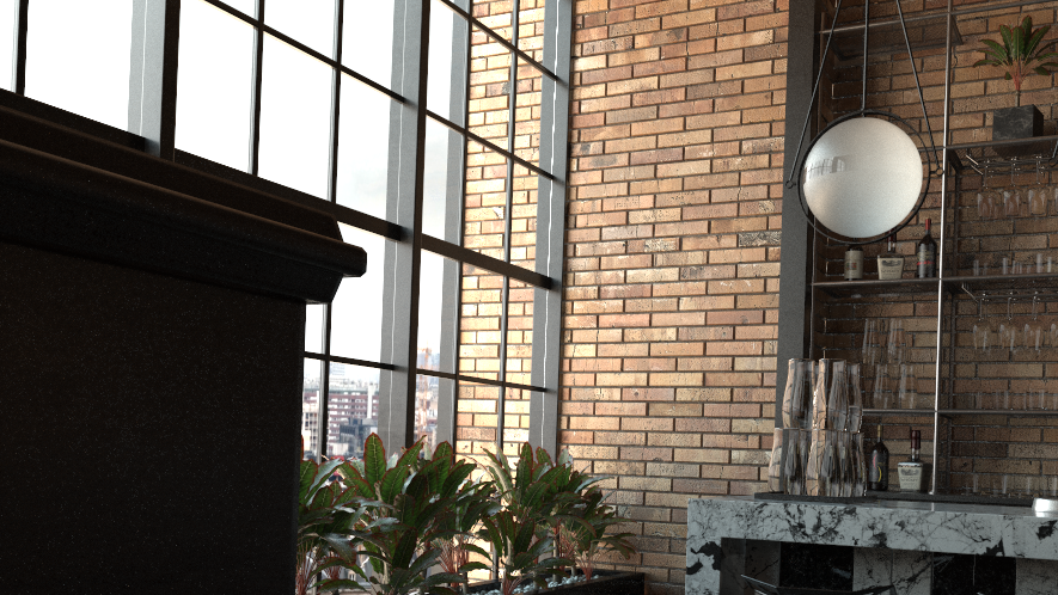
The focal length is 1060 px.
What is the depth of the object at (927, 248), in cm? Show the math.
Endpoints: (928, 218), (926, 278)
Actual size ≈ 27.2 cm
Apparent size = √((928 − 926)² + (278 − 218)²) = 60 px
Distance from the camera = focal length × actual size ÷ apparent size = 1060 × 27.2 ÷ 60 = 480.5 cm
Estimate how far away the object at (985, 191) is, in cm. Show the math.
Endpoints: (987, 160), (986, 218)
Actual size ≈ 25.0 cm
Apparent size = √((987 − 986)² + (218 − 160)²) = 58 px
Distance from the camera = focal length × actual size ÷ apparent size = 1060 × 25.0 ÷ 58 = 456.9 cm
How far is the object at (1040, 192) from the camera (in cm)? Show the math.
Endpoints: (1041, 166), (1037, 217)
Actual size ≈ 22.4 cm
Apparent size = √((1041 − 1037)² + (217 − 166)²) = 51 px
Distance from the camera = focal length × actual size ÷ apparent size = 1060 × 22.4 ÷ 51 = 465.6 cm
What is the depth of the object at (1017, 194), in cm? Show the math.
Endpoints: (1015, 163), (1014, 219)
Actual size ≈ 24.5 cm
Apparent size = √((1015 − 1014)² + (219 − 163)²) = 56 px
Distance from the camera = focal length × actual size ÷ apparent size = 1060 × 24.5 ÷ 56 = 463.8 cm
